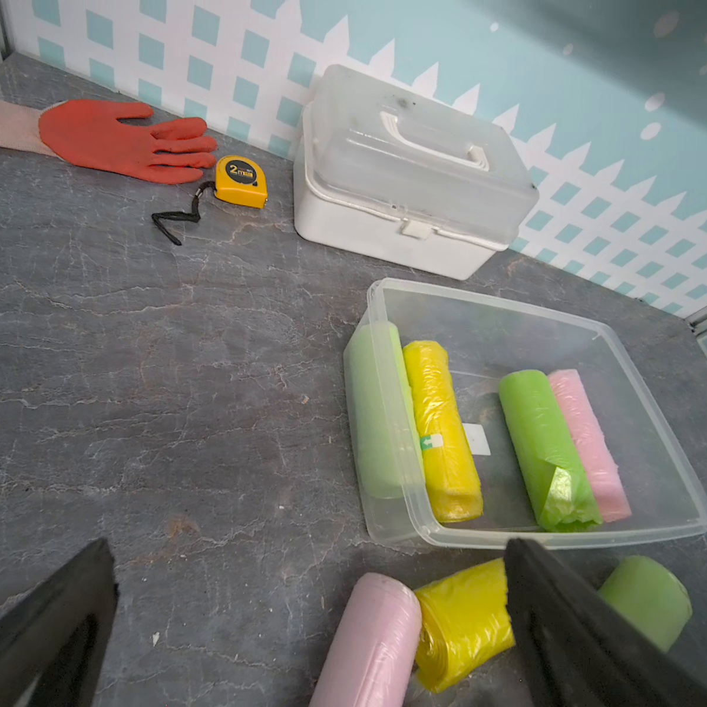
Picture a shutter sliding down over the image from the top. Which gets covered first: the pink roll seen at (364, 679) or the green roll seen at (561, 496)?
the green roll
With y measured downward from the top of the image, whose center has the higher y number, the green roll seen at (561, 496) or the pink roll seen at (364, 679)?
the pink roll
For an observer way out past the green roll seen at (561, 496) and the pink roll seen at (364, 679), facing the camera, which would be the background object, the pink roll seen at (364, 679) or the green roll seen at (561, 496)?
the pink roll
Suppose the robot is aiming for the pink roll seen at (364, 679) but is positioned above the green roll seen at (561, 496) by mistake. To fix this, should it move right or left?
left
